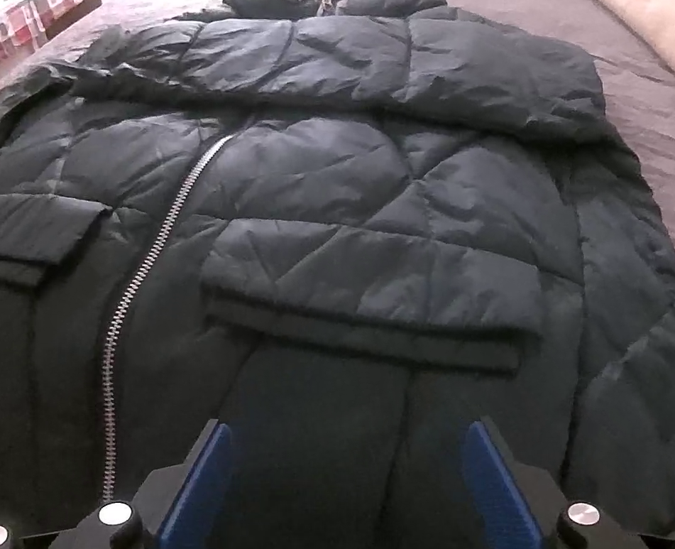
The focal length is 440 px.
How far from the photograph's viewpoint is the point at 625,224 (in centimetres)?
21.4

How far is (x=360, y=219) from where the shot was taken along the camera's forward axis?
19.9cm

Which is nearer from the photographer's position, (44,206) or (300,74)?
(44,206)

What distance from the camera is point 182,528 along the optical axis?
2.82 inches

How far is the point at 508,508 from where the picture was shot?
0.075m

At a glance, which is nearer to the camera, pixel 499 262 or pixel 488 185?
pixel 499 262

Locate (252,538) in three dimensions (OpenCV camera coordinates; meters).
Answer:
(-0.034, 0.101, 0.145)

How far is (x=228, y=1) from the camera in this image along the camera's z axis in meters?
0.427

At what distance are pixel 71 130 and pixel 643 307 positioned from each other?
372 mm

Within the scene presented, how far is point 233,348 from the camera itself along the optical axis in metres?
0.168

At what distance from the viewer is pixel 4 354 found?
168mm

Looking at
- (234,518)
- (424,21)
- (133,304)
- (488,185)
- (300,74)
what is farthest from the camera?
(424,21)

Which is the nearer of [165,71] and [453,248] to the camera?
[453,248]

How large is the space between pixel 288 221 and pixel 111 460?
0.133 metres

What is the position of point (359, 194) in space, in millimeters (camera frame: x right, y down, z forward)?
(10, -38, 207)

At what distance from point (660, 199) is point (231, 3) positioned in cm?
46.7

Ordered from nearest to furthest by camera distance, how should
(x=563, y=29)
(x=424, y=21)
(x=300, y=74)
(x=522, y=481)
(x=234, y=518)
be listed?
(x=522, y=481) → (x=234, y=518) → (x=300, y=74) → (x=424, y=21) → (x=563, y=29)

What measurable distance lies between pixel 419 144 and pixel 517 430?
0.167 metres

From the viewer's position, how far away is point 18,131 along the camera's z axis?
0.303m

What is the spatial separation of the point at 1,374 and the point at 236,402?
0.415ft

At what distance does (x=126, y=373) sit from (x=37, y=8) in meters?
1.756

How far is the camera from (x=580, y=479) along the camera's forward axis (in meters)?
0.143

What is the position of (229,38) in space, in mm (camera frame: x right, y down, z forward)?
(-93, -206, 333)
